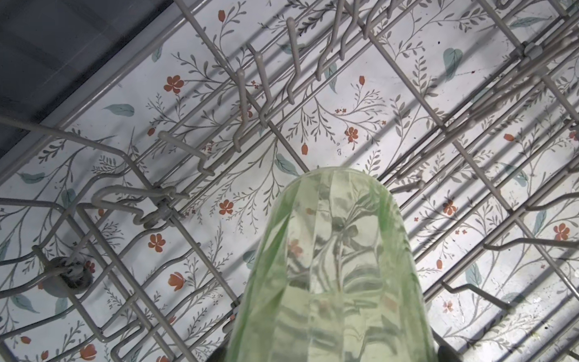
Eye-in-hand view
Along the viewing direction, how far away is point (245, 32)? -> around 0.295 m
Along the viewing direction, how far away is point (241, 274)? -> around 0.268 m
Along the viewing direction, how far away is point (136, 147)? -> around 0.301 m
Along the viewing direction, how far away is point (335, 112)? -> around 0.270 m
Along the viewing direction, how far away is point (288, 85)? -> around 0.278 m
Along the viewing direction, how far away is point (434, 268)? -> around 0.236 m
